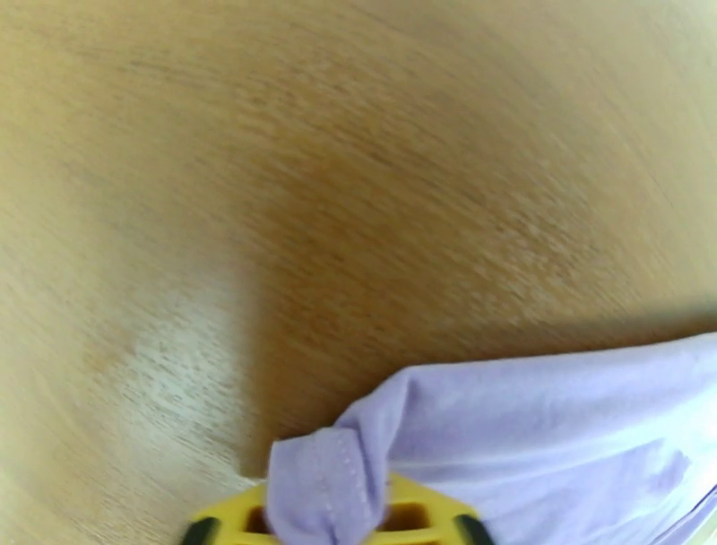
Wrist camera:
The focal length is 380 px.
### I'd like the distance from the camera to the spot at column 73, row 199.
2.7in

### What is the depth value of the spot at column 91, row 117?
2.5in

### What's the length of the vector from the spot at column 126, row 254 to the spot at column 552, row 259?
3.9in

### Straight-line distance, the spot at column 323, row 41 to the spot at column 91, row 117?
2.2in

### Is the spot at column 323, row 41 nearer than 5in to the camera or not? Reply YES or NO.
YES

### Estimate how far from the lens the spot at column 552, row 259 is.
3.2in

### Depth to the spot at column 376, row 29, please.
2.6in

